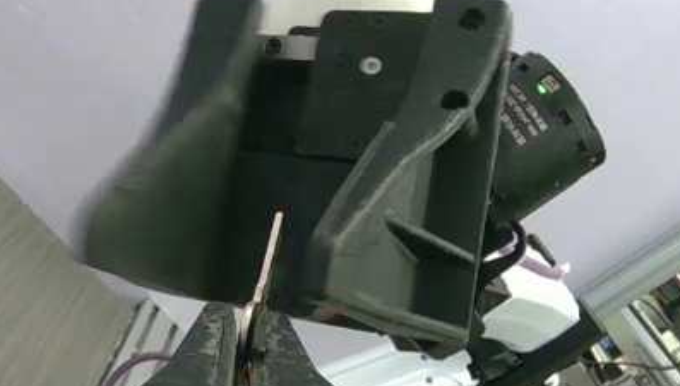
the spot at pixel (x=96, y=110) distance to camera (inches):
28.2
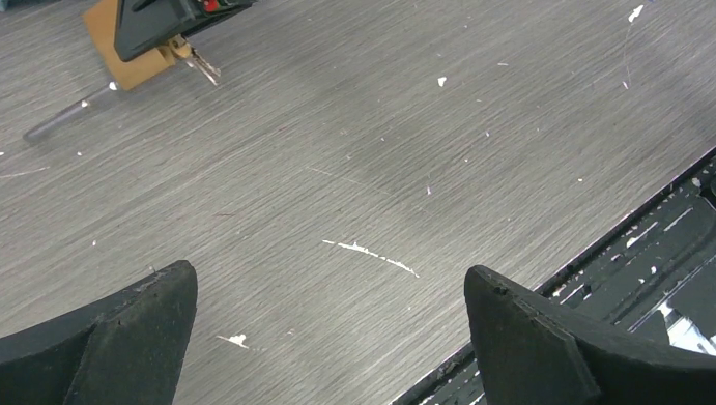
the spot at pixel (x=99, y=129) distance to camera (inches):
13.4
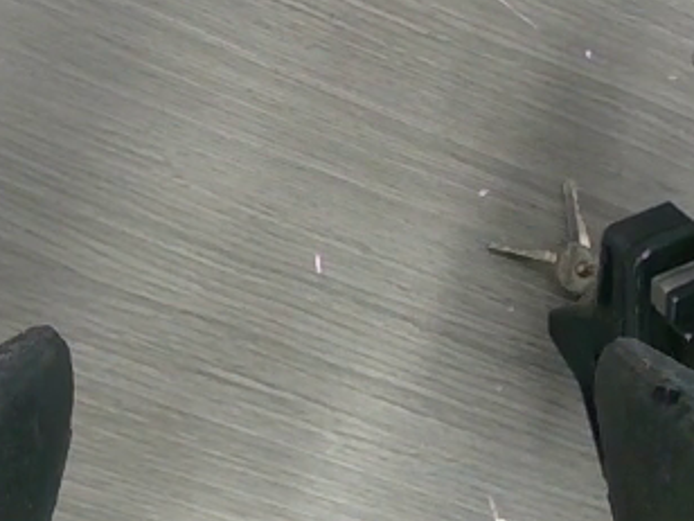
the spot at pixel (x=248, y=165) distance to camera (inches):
14.1
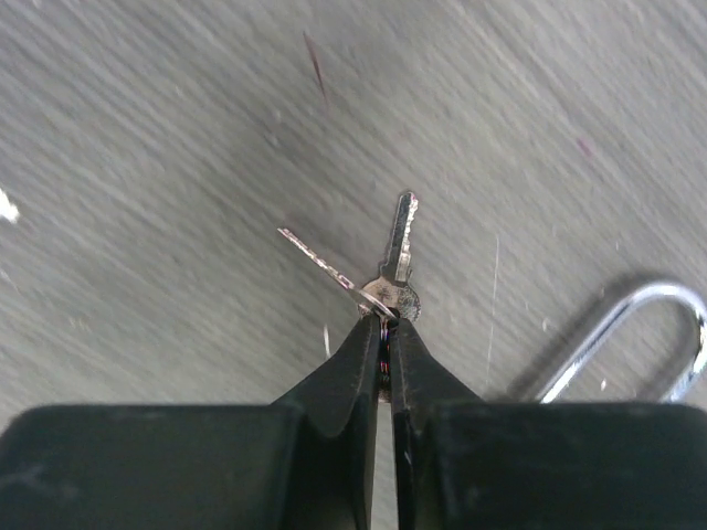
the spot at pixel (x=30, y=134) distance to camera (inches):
5.2
